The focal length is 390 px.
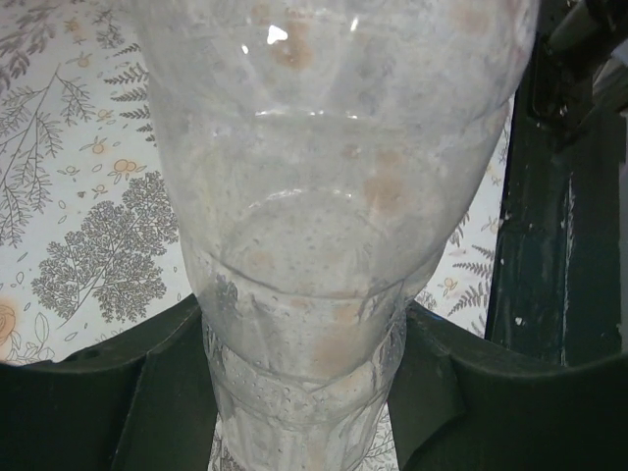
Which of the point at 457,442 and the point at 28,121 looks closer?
the point at 457,442

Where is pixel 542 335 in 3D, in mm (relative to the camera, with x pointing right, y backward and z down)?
(200, -323, 81)

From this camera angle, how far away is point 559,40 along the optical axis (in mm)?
408

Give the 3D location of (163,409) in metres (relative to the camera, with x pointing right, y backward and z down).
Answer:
(-0.029, -0.077, 0.034)

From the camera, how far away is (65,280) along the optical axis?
0.273 metres

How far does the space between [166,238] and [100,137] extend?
10.4 cm

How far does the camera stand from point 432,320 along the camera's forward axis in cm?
9.9

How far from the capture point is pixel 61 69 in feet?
1.074

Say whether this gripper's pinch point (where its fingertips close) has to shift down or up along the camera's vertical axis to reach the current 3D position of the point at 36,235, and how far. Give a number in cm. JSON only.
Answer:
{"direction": "up", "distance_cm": 2.1}

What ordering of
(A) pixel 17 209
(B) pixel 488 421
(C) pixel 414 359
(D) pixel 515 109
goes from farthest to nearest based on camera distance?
(D) pixel 515 109, (A) pixel 17 209, (C) pixel 414 359, (B) pixel 488 421

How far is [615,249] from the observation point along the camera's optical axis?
36.3 cm

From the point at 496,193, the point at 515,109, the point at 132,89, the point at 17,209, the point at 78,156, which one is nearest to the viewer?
the point at 17,209

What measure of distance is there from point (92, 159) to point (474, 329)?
0.338 metres

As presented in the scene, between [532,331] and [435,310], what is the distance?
90 millimetres

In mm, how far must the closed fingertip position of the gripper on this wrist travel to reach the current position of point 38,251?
231

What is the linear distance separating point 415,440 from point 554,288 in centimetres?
31.7

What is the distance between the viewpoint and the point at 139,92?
33.2 centimetres

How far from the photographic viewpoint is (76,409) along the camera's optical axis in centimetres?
5.1

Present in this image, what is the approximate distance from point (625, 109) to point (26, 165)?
0.600 m

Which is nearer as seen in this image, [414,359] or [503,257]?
[414,359]

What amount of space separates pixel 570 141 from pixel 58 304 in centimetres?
49.6

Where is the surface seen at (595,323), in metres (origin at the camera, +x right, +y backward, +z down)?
(0.254, -0.334, 0.074)

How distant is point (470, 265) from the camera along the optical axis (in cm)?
33.1

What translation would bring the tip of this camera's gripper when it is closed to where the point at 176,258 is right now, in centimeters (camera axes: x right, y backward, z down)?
(-9.7, -14.2, -0.3)

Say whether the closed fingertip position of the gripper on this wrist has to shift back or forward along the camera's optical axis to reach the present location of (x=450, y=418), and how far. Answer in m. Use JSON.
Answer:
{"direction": "back", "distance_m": 0.080}

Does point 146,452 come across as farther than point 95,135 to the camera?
No

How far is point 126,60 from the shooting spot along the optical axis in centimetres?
34.1
